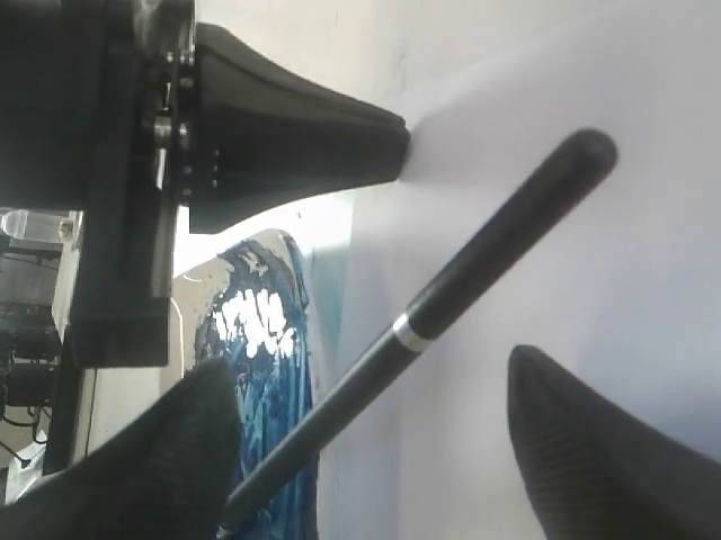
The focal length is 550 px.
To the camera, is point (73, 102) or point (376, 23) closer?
point (73, 102)

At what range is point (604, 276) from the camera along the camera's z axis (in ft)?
0.417

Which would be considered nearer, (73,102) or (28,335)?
(73,102)

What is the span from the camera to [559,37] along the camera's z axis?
15.1 cm

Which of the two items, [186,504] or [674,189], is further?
[674,189]

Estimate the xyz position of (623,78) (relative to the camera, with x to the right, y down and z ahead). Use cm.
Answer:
(6.2, -3.9, 13.2)

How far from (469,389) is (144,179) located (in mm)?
104

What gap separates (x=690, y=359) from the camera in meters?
0.108

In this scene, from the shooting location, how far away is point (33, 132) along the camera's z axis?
14.7 centimetres

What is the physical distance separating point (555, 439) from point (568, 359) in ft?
0.143

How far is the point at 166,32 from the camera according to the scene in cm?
16.9

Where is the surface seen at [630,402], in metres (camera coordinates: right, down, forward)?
(0.056, 0.033, 0.117)

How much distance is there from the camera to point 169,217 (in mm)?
140

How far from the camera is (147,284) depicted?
0.408 feet

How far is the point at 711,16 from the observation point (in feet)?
0.379

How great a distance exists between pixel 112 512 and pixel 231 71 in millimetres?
132

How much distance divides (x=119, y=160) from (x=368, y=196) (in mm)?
108
